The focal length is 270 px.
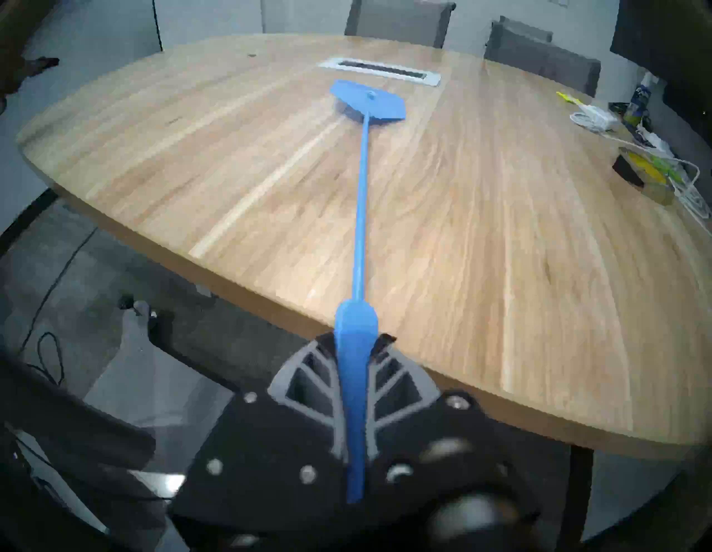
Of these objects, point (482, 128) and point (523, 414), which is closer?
point (523, 414)

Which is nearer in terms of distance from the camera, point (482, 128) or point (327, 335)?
point (327, 335)

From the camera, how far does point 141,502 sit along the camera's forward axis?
0.499 meters

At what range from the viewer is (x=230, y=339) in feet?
3.002

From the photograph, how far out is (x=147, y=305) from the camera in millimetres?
879

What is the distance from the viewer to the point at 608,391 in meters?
0.124

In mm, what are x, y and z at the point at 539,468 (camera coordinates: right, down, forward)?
(584, 620, 692)

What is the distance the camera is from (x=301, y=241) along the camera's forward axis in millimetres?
185

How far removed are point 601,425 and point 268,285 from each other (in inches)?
7.97

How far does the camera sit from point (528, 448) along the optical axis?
28.95 inches

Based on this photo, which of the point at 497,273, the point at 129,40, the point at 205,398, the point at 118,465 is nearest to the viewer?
the point at 497,273

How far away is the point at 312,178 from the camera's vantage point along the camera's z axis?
0.234 m

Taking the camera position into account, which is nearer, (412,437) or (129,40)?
(412,437)

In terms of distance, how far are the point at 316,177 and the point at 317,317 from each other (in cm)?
13.9

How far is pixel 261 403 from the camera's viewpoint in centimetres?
7.4

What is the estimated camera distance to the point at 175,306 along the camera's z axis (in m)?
0.988

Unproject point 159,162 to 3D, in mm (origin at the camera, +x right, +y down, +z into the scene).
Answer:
(-193, -107, 246)

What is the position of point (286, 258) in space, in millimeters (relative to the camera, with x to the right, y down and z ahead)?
(-43, -7, 174)

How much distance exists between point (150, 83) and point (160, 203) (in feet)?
1.608

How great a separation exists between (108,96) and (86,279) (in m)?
1.020

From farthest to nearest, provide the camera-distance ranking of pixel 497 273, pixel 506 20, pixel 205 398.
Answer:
1. pixel 506 20
2. pixel 205 398
3. pixel 497 273

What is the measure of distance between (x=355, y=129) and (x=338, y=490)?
0.333 m

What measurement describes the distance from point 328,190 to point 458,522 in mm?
220
